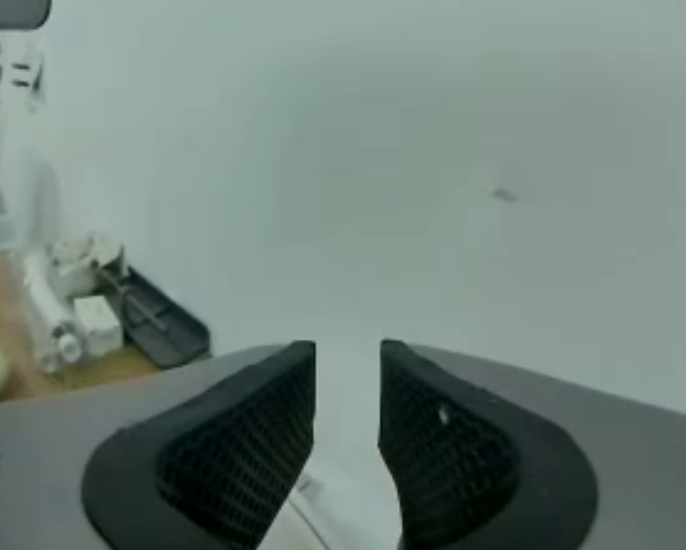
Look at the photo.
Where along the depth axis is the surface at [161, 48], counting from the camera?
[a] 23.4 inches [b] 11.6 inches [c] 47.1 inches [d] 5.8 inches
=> [a] 23.4 inches
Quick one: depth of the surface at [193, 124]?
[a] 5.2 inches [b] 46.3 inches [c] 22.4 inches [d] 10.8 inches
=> [c] 22.4 inches
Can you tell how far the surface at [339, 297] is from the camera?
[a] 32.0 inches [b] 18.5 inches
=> [b] 18.5 inches
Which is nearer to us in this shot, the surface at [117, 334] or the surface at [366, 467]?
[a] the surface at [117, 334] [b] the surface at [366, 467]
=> [b] the surface at [366, 467]
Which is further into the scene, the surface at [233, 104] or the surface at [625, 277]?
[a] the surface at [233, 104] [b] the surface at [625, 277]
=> [a] the surface at [233, 104]
